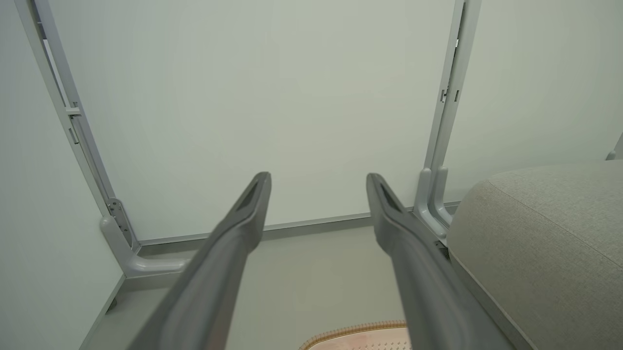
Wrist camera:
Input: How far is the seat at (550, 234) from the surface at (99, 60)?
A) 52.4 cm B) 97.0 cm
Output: B) 97.0 cm
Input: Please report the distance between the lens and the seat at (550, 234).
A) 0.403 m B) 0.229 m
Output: A) 0.403 m
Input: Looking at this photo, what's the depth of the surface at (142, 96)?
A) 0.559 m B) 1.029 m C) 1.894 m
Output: A) 0.559 m
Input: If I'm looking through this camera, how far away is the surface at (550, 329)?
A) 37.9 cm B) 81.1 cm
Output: A) 37.9 cm
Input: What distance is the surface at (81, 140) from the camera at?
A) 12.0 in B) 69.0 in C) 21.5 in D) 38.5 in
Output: C) 21.5 in
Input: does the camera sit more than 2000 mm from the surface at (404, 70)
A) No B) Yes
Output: A) No
